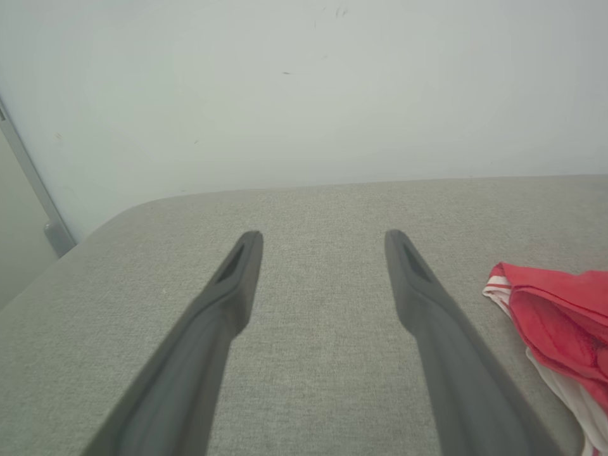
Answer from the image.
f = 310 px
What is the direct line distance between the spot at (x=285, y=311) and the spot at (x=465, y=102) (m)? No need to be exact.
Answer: ~0.54 meters.
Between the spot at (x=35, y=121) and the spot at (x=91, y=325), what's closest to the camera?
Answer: The spot at (x=91, y=325).
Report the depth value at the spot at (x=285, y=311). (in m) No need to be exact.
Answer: ~0.27 meters.
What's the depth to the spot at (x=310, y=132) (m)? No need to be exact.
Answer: ~0.63 meters.
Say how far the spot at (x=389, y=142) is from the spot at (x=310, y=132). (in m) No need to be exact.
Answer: ~0.16 meters.
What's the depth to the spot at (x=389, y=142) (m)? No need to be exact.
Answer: ~0.62 meters.
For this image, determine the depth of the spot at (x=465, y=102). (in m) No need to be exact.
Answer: ~0.56 meters.
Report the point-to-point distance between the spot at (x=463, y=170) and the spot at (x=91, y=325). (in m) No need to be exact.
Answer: ~0.66 meters.
